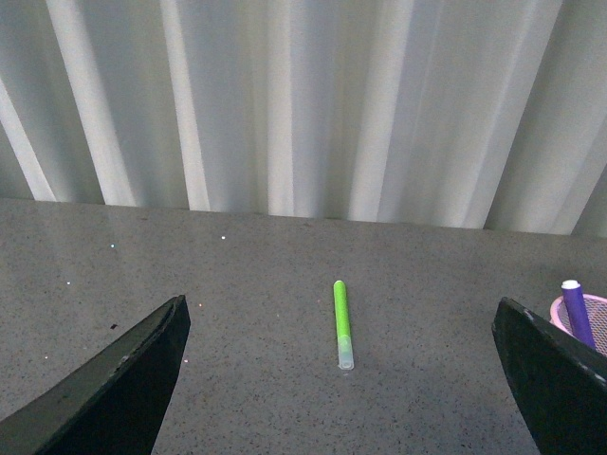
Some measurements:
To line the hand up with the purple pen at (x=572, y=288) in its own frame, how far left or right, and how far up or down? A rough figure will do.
right: 25 centimetres and down: 16 centimetres

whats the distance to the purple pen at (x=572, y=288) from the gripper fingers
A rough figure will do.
36 centimetres

